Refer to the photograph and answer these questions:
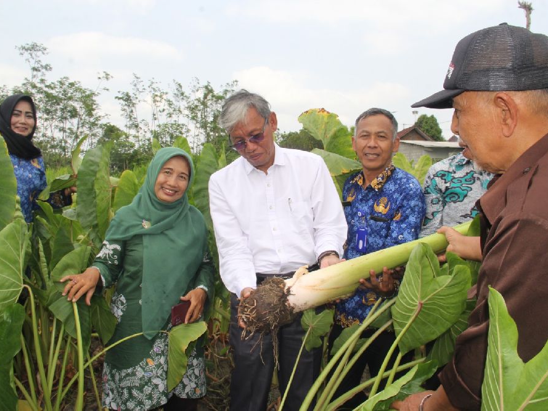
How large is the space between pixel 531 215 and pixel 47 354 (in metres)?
3.13

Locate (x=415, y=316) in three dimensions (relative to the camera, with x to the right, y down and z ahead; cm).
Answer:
(49, 39, 144)

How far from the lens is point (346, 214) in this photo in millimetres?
2402

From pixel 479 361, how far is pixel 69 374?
9.84ft

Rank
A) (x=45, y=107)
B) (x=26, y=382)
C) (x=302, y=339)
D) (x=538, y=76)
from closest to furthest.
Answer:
(x=538, y=76) → (x=302, y=339) → (x=26, y=382) → (x=45, y=107)

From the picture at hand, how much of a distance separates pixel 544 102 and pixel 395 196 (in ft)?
4.03

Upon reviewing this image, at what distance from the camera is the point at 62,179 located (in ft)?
10.5

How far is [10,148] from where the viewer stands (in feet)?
10.4

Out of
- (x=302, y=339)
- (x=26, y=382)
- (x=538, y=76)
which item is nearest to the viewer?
(x=538, y=76)

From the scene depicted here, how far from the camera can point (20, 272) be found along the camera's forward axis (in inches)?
69.2

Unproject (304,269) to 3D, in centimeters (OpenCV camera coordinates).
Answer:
(14, 29, 188)

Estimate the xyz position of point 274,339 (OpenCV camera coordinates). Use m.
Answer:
(0.00, 0.61, 1.88)

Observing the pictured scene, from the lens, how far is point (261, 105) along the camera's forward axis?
2.07m

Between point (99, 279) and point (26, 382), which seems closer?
point (99, 279)

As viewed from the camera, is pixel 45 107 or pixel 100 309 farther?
pixel 45 107

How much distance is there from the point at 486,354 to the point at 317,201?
4.22ft

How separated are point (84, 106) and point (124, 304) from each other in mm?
17739

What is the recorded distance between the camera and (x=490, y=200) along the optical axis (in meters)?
1.03

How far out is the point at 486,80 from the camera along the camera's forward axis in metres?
1.02

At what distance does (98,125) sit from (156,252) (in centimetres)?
1773

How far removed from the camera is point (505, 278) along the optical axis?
2.82ft

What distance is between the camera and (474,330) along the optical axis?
98 cm
